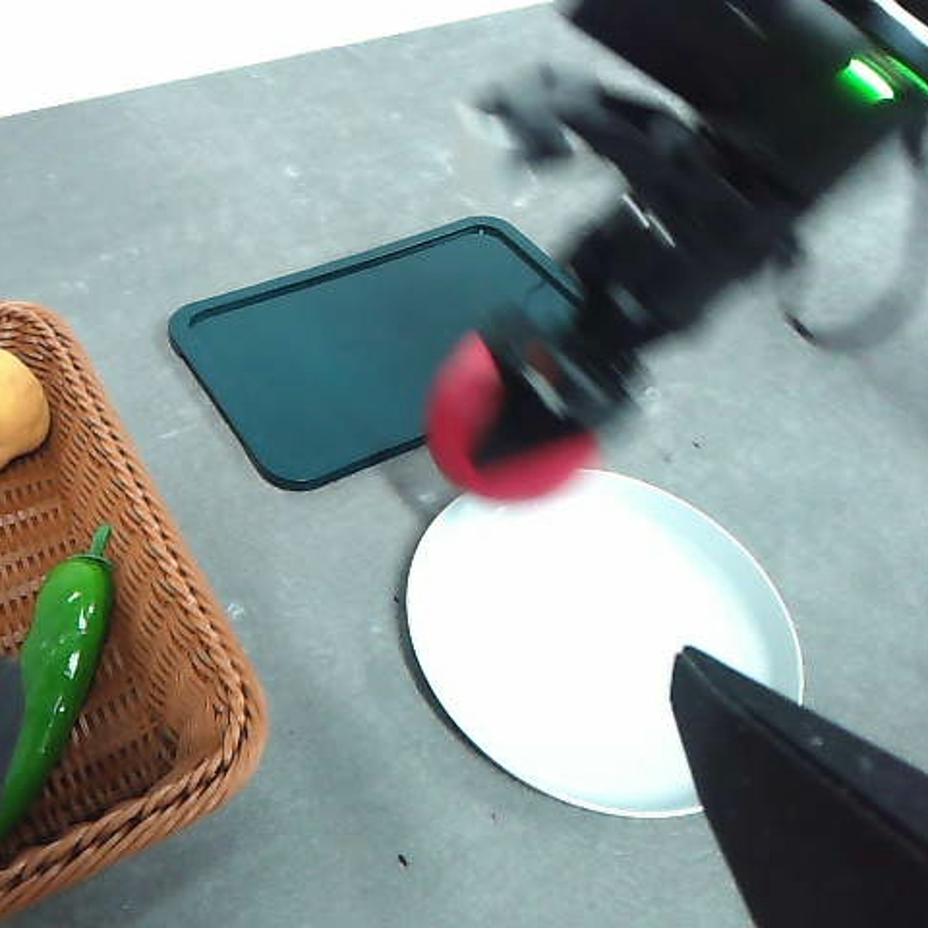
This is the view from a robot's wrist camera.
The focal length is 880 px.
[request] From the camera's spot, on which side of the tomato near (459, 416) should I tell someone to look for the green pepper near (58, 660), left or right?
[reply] left
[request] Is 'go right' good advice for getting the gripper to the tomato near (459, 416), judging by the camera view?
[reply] yes
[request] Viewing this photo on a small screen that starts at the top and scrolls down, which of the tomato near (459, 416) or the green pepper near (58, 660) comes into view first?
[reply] the tomato
